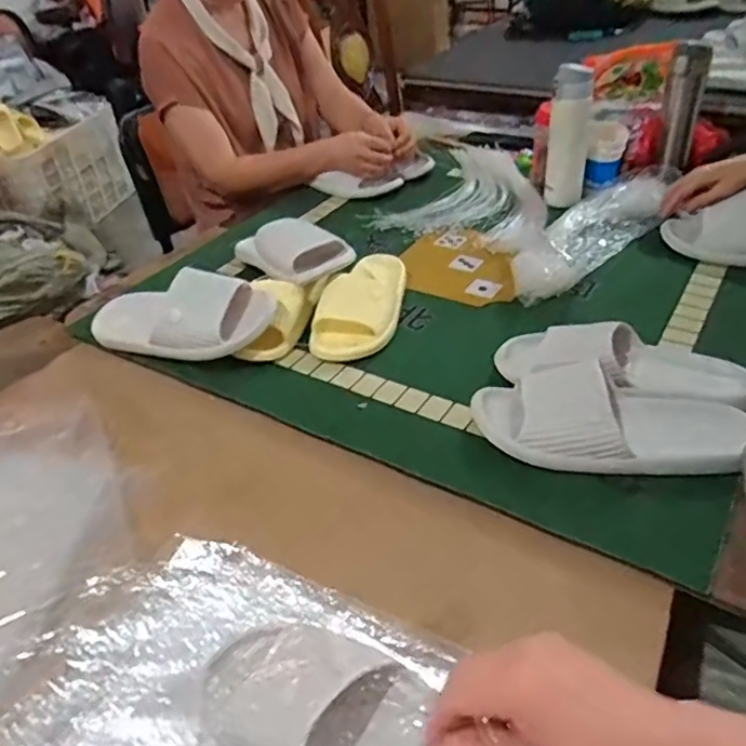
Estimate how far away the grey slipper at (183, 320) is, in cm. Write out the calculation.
Edges: (106, 303), (267, 327)
True size across the line of sight ≈ 21.5 cm
Apparent size = √((267 − 106)² + (327 − 303)²) = 163 px
Focal length ≈ 640 px
Depth = focal length × true size ÷ apparent size = 640 × 21.5 ÷ 163 = 84.4 cm
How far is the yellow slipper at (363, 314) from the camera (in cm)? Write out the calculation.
Edges: (363, 257), (363, 358)
True size across the line of sight ≈ 14.0 cm
Apparent size = 358 − 257 = 101 px
Depth = focal length × true size ÷ apparent size = 640 × 14.0 ÷ 101 = 88.7 cm
